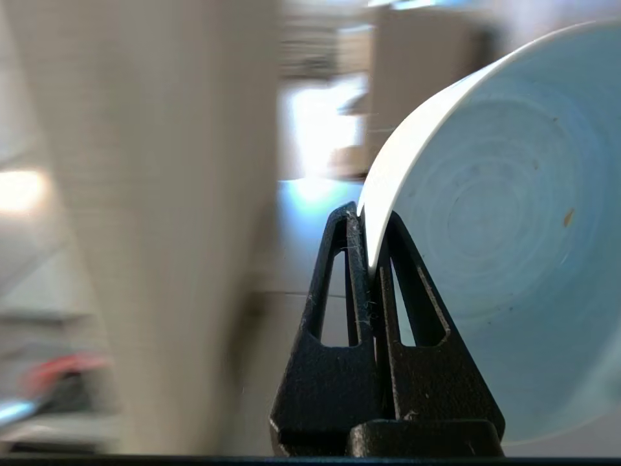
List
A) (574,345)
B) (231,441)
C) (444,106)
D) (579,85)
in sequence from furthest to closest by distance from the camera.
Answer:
1. (231,441)
2. (574,345)
3. (579,85)
4. (444,106)

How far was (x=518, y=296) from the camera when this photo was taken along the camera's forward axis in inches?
7.50

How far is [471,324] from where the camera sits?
7.48 inches

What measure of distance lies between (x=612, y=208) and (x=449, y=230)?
6.8cm

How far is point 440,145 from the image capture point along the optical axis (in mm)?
156

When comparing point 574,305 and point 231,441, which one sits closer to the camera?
point 574,305

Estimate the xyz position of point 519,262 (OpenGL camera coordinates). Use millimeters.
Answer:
(93, -13, -185)

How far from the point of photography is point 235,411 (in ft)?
1.361

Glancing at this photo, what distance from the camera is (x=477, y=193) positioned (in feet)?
0.554

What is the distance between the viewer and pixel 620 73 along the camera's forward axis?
13.2 centimetres

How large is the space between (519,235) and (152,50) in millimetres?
226

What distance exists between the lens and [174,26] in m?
0.276

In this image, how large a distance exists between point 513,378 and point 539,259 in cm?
5.3

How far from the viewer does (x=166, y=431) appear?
0.311m

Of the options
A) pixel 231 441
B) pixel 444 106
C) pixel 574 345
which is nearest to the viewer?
pixel 444 106

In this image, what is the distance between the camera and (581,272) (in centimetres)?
18.1

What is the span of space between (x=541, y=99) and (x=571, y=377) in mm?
112

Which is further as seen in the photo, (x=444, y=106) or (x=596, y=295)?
(x=596, y=295)

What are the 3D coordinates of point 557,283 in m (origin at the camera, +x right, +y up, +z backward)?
(0.111, -0.023, -0.186)

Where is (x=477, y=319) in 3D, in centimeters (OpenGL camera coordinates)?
(7.6, -4.0, -19.0)

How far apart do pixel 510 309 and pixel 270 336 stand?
0.357 meters

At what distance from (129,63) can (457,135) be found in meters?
0.180
